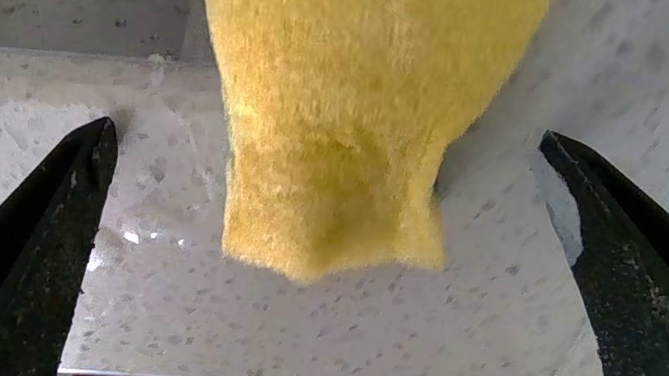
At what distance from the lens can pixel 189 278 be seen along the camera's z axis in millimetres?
153

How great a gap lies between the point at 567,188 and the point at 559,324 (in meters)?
0.081

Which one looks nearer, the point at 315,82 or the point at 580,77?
the point at 315,82

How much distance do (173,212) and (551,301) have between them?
0.110m

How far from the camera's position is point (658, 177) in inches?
5.64

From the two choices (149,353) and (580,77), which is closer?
(580,77)

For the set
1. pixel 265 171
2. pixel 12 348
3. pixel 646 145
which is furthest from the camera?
pixel 646 145

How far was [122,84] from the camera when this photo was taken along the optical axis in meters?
0.123

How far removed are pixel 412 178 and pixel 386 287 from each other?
5.8 centimetres

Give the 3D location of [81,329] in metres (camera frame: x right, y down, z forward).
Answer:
(-0.076, 0.042, 0.161)

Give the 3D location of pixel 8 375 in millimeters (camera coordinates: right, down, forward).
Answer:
(-43, 25, 69)

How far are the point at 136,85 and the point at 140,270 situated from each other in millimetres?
54

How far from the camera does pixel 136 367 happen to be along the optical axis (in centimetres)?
17.3

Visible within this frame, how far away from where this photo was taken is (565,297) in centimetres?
16.8

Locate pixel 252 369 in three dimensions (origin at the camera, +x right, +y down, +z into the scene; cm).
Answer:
(-2.7, 5.8, 17.8)

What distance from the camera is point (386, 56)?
0.092 m

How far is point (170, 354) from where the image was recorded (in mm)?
171

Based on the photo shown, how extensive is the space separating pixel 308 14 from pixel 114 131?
0.060 m

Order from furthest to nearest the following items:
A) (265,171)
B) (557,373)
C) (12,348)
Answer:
(557,373), (265,171), (12,348)

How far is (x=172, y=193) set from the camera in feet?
0.447

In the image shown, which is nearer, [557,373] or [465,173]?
[465,173]

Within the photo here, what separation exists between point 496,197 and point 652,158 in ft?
0.121

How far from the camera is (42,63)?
123 mm
